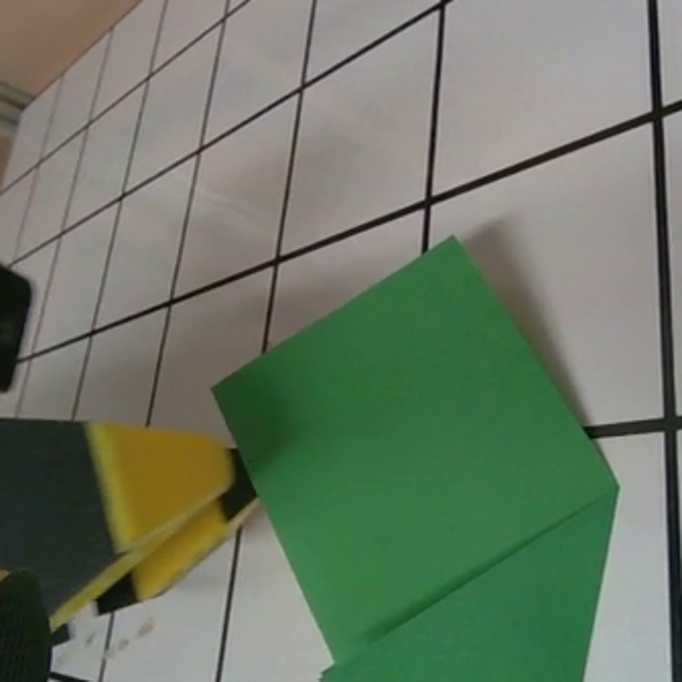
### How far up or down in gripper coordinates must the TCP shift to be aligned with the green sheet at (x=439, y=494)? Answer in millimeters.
89 mm down

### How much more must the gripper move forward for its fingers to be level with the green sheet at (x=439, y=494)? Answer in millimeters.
131 mm

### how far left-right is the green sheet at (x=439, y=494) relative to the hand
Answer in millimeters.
6 mm right

